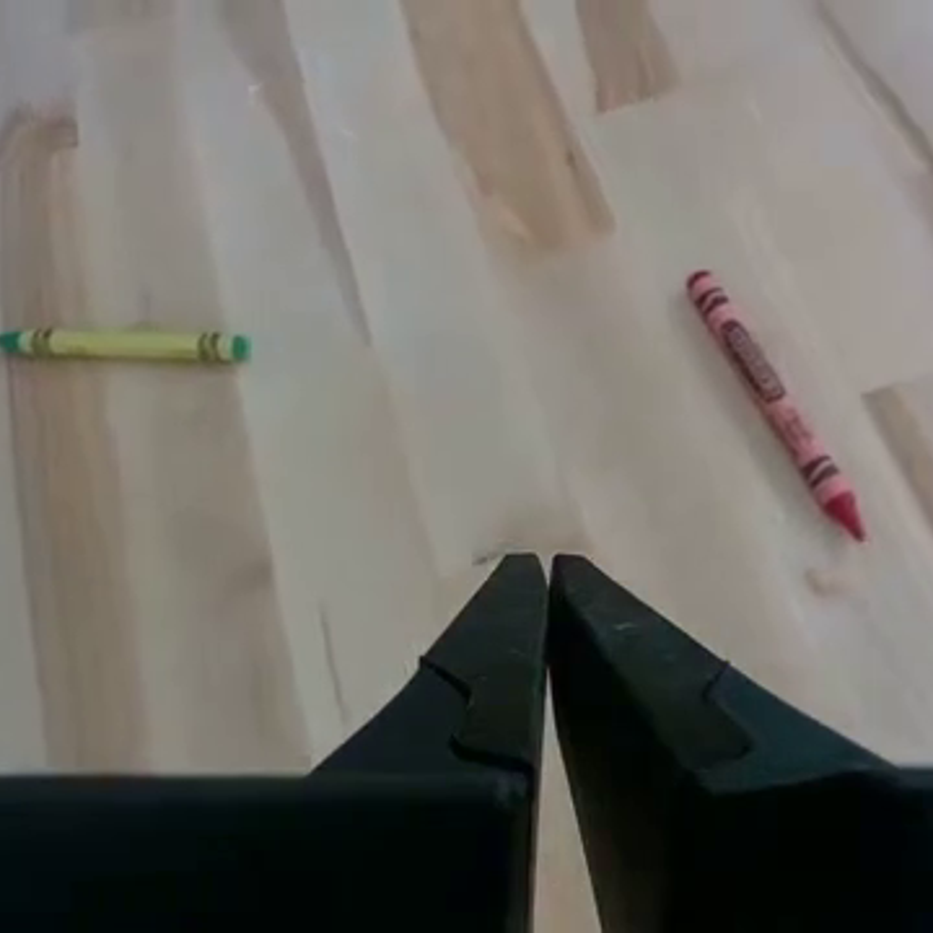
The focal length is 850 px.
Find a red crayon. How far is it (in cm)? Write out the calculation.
Pixel: (830, 488)
Edges: (695, 273), (864, 541)
Size in pixels = √((864 − 695)² + (541 − 273)²) = 317 px
Physical size ≈ 9.3 cm
Distance = focal length × physical size / size in pixels = 850 × 9.3 / 317 = 24.9 cm
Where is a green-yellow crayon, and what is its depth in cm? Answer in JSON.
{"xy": [76, 345], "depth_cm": 28.1}
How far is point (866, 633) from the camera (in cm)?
21.7
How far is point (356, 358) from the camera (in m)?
0.269
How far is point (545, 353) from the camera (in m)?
0.261
